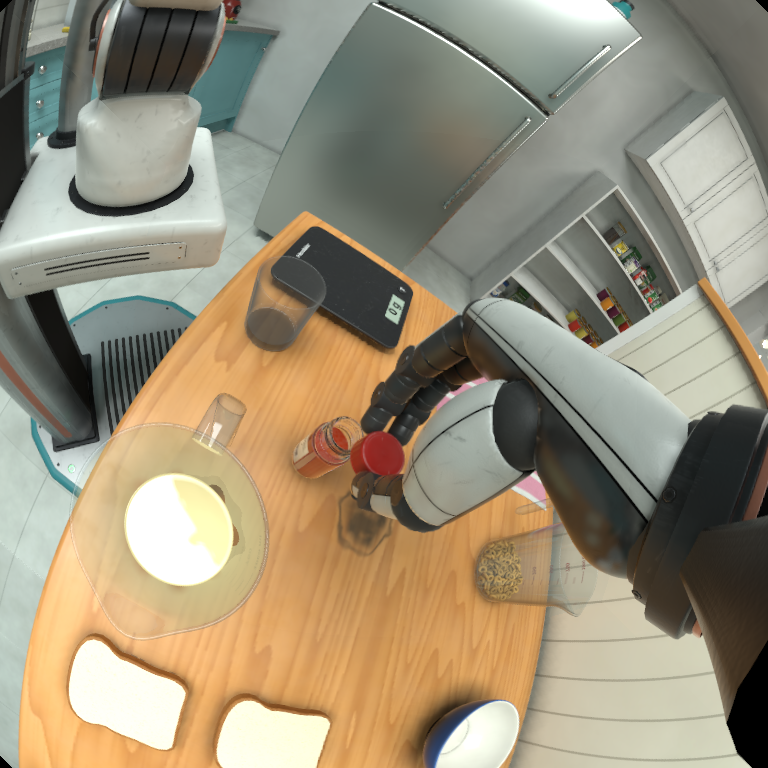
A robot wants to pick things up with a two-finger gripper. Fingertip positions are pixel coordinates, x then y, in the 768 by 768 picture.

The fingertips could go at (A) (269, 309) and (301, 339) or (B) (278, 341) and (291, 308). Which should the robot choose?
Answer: B

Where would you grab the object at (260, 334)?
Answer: [[238, 296], [307, 335]]

